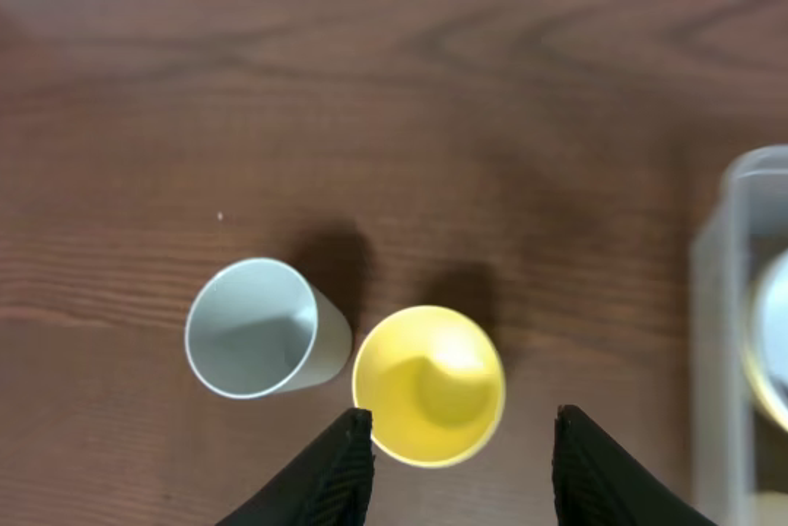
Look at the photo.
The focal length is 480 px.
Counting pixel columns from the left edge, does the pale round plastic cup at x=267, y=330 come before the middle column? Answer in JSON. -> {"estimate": "yes"}
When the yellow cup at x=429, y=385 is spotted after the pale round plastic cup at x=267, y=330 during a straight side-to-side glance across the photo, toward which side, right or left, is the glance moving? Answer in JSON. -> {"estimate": "right"}
